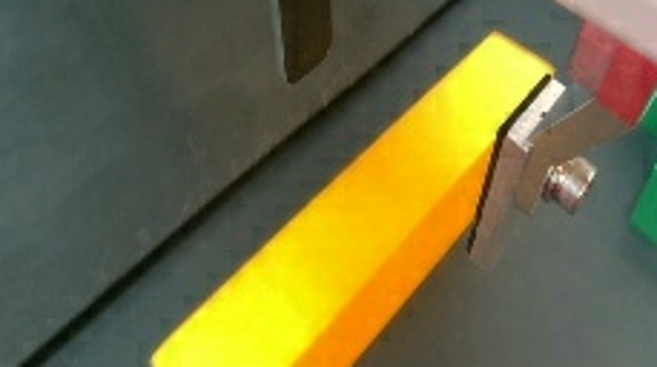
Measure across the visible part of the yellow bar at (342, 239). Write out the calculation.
Real span ≈ 5.3 cm
Edge pixels: (306, 208), (408, 296)
Span in the image = √((408 − 306)² + (296 − 208)²) = 135 px
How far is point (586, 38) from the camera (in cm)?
9.1
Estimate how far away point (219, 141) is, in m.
0.225
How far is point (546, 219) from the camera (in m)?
0.220
